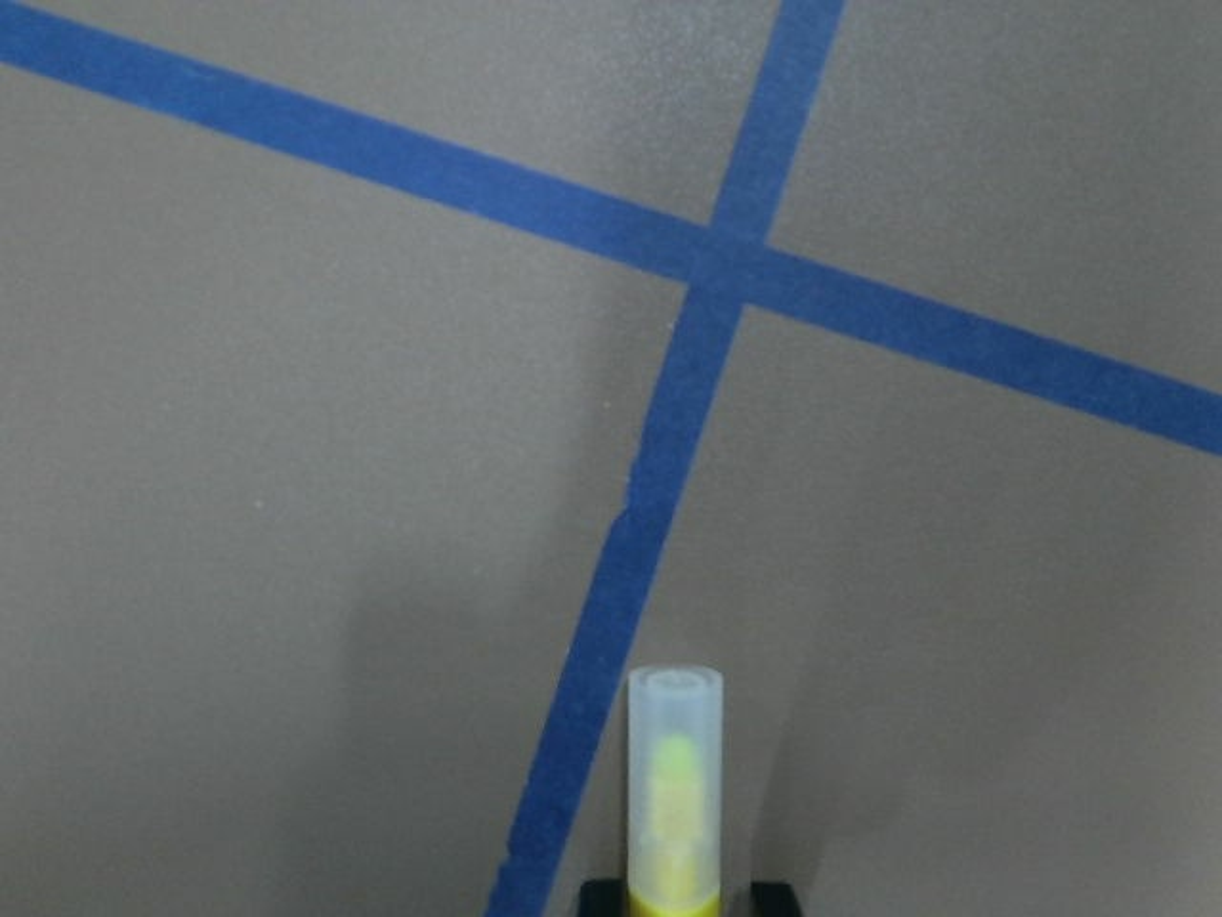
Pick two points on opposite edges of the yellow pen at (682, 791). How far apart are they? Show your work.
Real size ≈ 1.6 cm
Edges: (627, 791), (720, 791)
Apparent size = 720 - 627 = 93 px
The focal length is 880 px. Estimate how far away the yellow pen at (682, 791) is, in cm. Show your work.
Depth = focal length · real size / apparent size = 880 · 1.6 / 93 = 15.1 cm
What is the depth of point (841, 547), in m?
0.154
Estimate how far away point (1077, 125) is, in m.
0.148
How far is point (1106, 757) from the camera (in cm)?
15.8
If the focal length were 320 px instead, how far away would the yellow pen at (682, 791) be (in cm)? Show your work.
Depth = focal length · real size / apparent size = 320 · 1.6 / 93 = 5.5 cm
